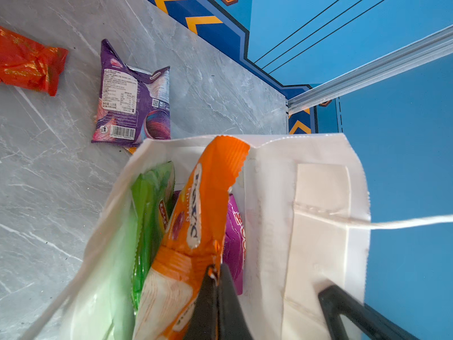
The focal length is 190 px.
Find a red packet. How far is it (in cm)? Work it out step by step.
Pixel: (25, 64)
Edges: (11, 84), (26, 37)
Span in the image = sqrt((26 - 11)^2 + (84 - 37)^2) = 49 px
Actual span ≈ 6.8 cm
Distance = focal length * actual span / span in the image = 190 * 6.8 / 49 = 26.4 cm
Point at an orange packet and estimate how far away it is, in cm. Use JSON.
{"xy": [193, 241], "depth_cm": 9.3}
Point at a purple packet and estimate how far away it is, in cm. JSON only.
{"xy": [132, 117], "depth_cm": 31.0}
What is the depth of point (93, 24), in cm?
33.3
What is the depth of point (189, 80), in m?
0.447
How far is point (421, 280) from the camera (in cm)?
44.7
